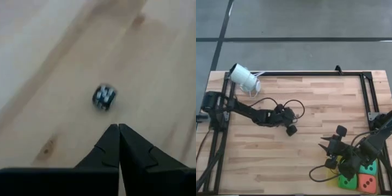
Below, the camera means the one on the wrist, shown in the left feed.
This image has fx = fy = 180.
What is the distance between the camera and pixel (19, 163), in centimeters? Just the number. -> 11.6
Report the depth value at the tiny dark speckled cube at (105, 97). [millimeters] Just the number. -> 124
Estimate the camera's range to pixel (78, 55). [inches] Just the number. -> 6.0
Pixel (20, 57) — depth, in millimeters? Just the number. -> 152
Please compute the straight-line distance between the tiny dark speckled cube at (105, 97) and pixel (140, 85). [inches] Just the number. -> 1.3
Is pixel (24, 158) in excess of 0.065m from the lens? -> yes
